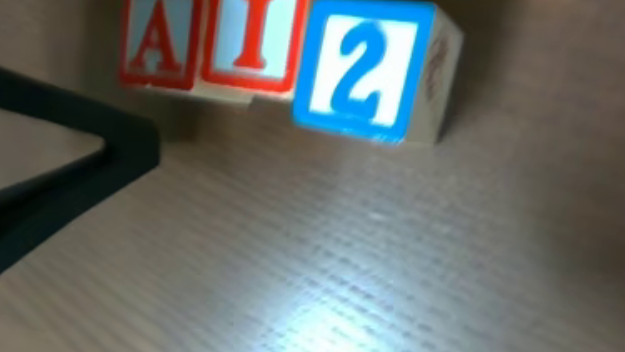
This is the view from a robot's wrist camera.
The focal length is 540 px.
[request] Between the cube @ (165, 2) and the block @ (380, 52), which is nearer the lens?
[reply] The block is closest.
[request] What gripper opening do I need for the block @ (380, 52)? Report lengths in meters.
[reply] My estimate is 0.038 meters.
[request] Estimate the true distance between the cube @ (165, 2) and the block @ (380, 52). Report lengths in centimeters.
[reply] Approximately 6.5 centimeters.
